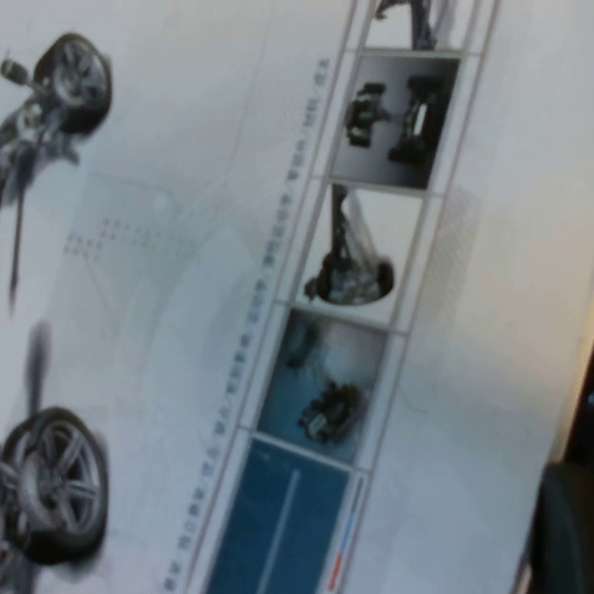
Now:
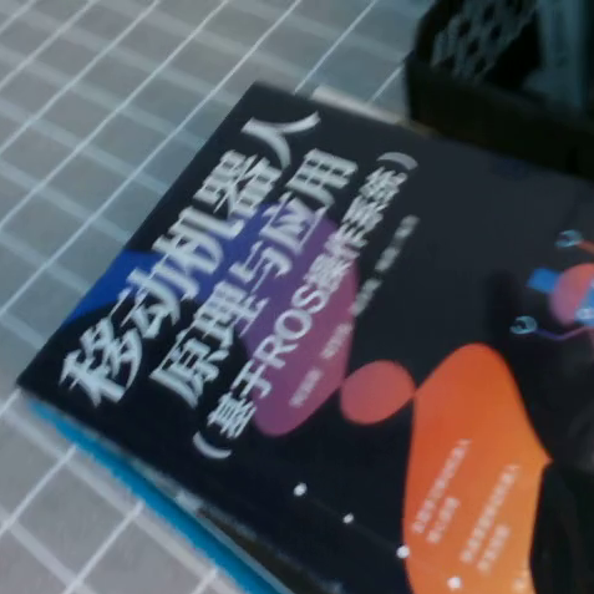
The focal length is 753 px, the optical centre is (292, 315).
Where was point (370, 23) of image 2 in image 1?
out of view
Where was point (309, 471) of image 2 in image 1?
out of view
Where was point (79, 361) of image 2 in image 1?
out of view
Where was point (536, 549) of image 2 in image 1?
on the gripper
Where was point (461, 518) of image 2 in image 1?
out of view
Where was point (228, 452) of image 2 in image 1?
out of view
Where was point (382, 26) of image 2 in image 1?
out of view
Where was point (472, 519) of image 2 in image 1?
out of view
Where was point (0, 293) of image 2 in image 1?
out of view
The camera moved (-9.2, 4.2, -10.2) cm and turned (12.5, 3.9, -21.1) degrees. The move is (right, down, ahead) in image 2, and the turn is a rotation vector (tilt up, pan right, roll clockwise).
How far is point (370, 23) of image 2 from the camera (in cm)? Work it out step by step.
In image 1: out of view, so can't triangulate
Estimated depth ≈ 49.4 cm
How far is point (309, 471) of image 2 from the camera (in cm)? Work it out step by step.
In image 1: out of view, so can't triangulate
Estimated depth ≈ 24.5 cm
